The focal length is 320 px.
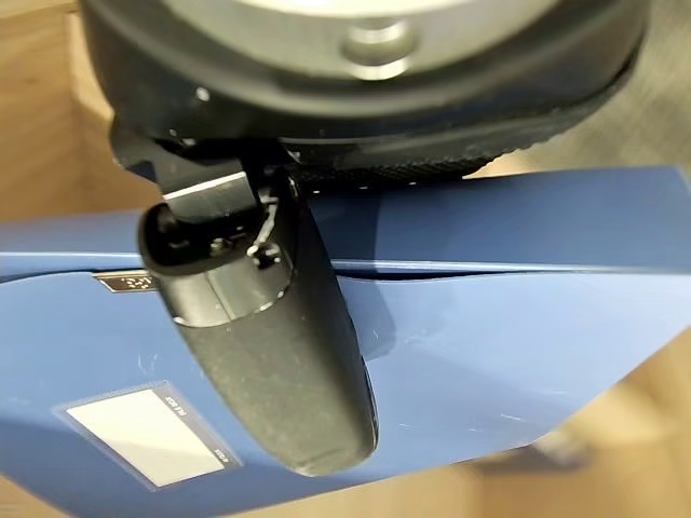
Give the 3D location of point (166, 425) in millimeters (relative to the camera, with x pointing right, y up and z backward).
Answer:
(-79, -70, -146)

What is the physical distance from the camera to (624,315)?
100mm

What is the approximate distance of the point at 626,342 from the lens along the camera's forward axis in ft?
0.35

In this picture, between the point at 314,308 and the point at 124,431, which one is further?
the point at 124,431

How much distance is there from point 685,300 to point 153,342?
166 mm

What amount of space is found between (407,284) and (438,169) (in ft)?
0.11

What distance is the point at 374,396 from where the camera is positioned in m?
0.12

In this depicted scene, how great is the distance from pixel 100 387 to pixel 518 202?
165 millimetres

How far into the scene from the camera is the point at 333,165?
0.238 ft

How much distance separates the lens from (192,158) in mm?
62

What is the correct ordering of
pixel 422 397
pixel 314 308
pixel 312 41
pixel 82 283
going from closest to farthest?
pixel 312 41 → pixel 314 308 → pixel 82 283 → pixel 422 397

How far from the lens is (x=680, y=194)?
0.334 feet

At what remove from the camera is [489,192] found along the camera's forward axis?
0.345ft

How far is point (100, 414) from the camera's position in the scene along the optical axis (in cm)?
13.9

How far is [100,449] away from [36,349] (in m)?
0.08

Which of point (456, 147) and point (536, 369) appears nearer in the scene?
point (456, 147)

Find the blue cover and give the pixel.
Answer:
[498,312]

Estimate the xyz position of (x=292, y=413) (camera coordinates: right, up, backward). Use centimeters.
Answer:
(-1.3, -3.5, -8.0)
